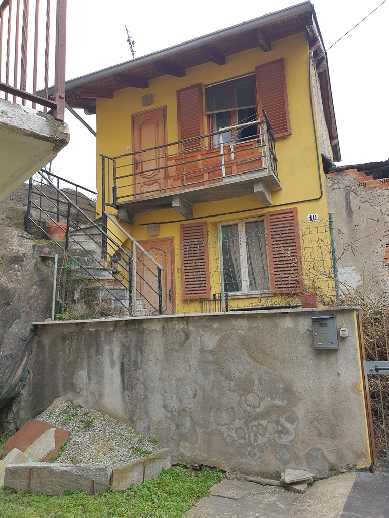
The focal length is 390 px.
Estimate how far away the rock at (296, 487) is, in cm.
393.1
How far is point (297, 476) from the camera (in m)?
3.881
